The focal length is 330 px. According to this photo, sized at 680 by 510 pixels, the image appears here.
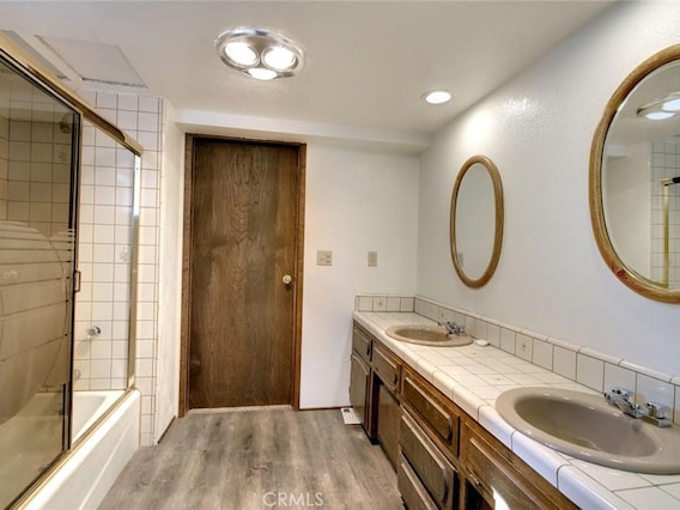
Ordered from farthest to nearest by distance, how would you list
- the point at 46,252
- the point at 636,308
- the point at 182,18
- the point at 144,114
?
the point at 144,114
the point at 46,252
the point at 182,18
the point at 636,308

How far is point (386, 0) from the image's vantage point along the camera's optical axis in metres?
1.14

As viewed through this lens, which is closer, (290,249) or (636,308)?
(636,308)

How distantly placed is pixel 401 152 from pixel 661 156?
1.77 meters

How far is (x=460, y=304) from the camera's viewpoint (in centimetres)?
202

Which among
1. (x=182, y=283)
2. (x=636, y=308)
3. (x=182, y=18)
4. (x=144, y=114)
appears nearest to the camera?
(x=636, y=308)

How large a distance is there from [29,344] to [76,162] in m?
0.91

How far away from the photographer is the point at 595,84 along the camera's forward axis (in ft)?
3.93

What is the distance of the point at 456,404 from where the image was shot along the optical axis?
3.72ft

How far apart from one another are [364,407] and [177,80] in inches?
88.0

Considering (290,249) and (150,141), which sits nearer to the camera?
(150,141)

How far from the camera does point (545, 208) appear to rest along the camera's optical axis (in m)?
1.41

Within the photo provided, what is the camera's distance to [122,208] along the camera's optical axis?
197 cm

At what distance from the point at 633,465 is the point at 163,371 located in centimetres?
227

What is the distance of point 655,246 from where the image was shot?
1.02 m

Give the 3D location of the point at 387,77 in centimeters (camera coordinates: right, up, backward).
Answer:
(24, 90, -166)

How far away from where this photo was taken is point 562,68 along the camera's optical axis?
4.37ft

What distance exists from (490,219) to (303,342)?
5.22 feet

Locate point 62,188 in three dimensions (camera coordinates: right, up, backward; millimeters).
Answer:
(-1365, 327, -1579)

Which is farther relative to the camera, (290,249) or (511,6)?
(290,249)

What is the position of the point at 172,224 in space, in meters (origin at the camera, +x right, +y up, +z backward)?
(-1.15, 0.21, -2.22)

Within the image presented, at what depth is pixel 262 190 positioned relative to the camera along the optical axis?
2547 mm

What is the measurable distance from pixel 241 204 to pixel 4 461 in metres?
1.83
